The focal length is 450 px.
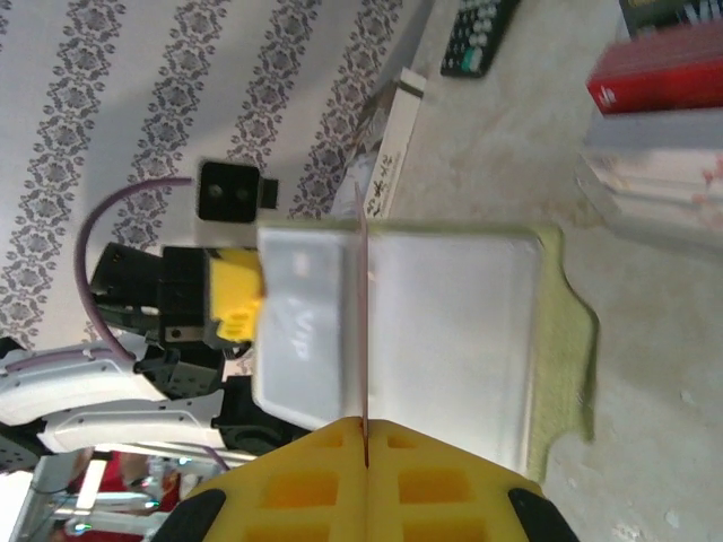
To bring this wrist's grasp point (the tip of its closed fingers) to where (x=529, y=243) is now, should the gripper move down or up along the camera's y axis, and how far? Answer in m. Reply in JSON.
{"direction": "up", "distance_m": 0.046}

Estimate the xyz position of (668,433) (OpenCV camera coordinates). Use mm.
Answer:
(147, 75, 210)

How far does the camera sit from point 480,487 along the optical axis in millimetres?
64

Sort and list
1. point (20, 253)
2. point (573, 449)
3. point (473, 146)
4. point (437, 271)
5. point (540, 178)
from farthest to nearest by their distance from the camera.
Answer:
point (20, 253), point (473, 146), point (540, 178), point (573, 449), point (437, 271)

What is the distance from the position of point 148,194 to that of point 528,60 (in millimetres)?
602

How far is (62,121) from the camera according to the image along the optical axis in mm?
674

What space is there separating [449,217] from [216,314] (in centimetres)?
29.8

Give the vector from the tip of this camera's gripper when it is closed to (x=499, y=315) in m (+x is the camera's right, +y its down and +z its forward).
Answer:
(0.046, -0.022, 0.056)

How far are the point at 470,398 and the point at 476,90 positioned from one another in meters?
0.429

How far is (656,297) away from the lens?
235mm

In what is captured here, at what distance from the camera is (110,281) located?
331mm

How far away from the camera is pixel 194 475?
136.1cm

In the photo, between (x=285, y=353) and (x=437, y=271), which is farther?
(x=285, y=353)

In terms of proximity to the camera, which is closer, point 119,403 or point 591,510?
point 591,510

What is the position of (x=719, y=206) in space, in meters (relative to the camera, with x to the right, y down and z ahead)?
(0.156, -0.030, 0.192)

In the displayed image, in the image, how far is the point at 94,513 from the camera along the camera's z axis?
1216mm

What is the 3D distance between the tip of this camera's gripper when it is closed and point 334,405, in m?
0.115

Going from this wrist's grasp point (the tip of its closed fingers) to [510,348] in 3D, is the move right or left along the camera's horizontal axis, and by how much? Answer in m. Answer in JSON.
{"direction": "right", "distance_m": 0.049}

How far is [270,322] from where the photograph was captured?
232mm

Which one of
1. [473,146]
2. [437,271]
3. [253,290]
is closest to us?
[437,271]

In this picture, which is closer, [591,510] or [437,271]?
[437,271]

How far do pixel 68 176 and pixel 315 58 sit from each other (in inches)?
17.52

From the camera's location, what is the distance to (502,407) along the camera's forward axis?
150mm

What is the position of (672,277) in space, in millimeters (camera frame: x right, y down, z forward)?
(163, 1, 231)

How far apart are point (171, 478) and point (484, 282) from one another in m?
1.458

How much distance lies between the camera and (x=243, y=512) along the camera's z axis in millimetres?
58

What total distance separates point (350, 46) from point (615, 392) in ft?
2.356
